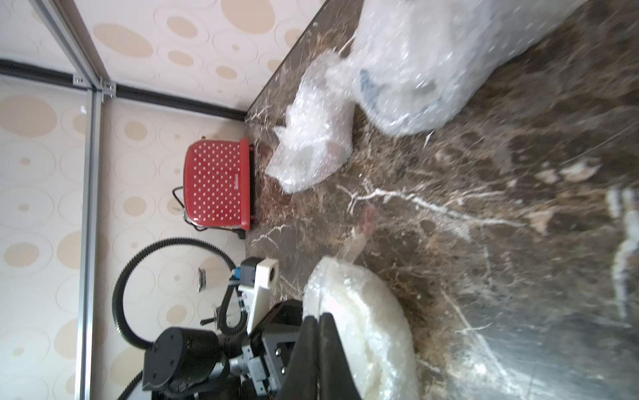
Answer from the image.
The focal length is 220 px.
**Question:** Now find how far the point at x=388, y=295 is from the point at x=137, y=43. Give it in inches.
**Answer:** 28.6 inches.

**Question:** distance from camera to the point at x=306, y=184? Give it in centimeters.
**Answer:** 33.2 centimeters.

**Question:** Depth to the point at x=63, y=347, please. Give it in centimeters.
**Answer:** 58.5 centimeters.

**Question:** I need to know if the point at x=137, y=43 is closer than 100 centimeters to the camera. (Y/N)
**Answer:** Y.

